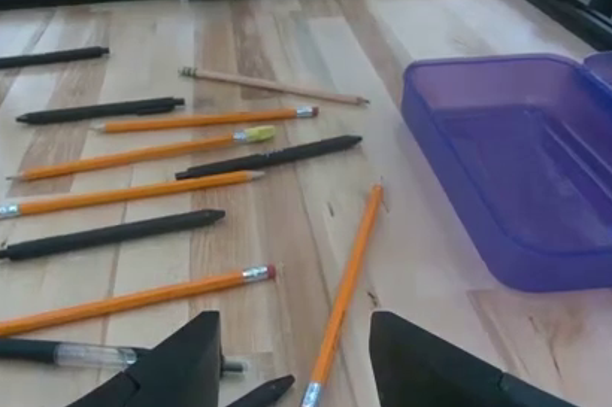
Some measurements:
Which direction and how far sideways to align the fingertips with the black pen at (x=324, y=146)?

right by 4.3 cm

